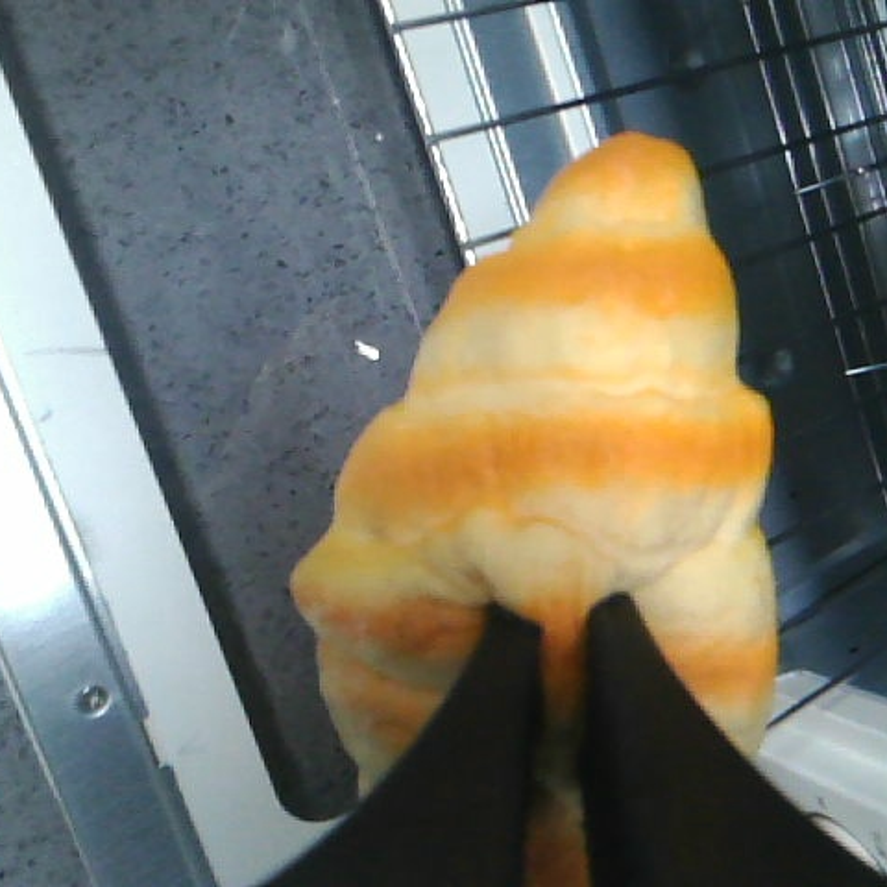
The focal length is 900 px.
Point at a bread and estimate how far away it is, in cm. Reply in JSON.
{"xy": [571, 453], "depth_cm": 10.5}
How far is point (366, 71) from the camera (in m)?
0.259
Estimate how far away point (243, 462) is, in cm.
23.9
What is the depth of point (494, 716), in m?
0.085
